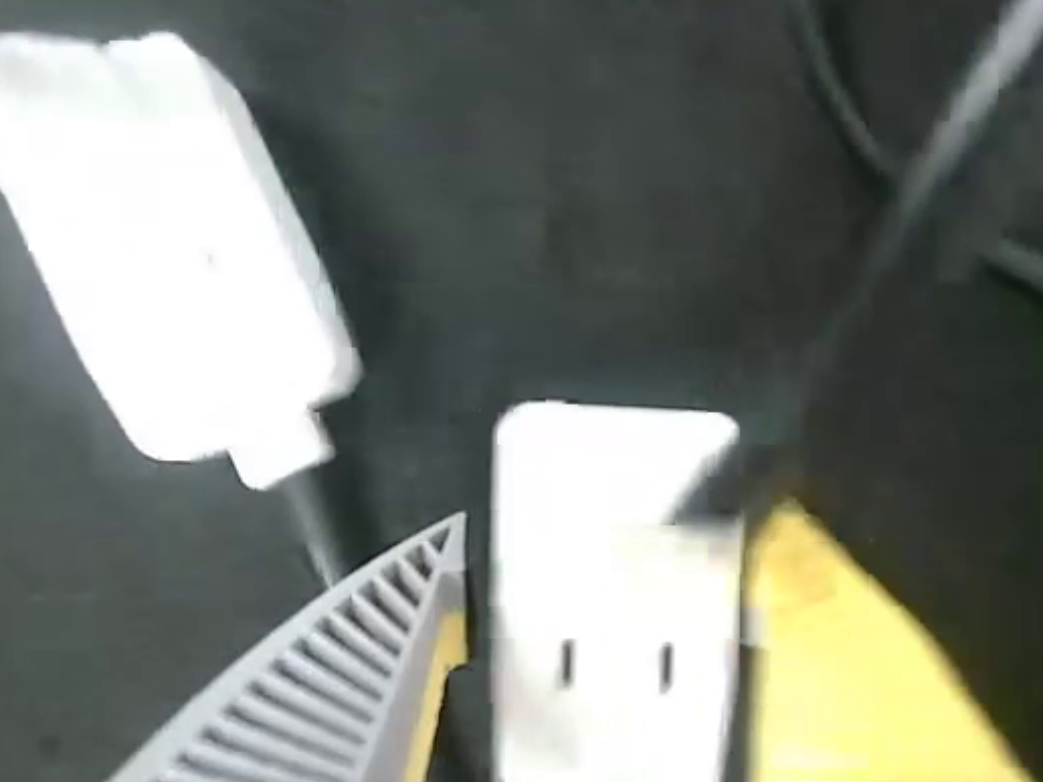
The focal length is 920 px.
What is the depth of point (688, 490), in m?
0.107
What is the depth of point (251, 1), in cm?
13.3
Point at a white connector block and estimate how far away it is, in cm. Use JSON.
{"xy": [615, 603], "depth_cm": 10.8}
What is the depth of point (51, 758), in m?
0.134
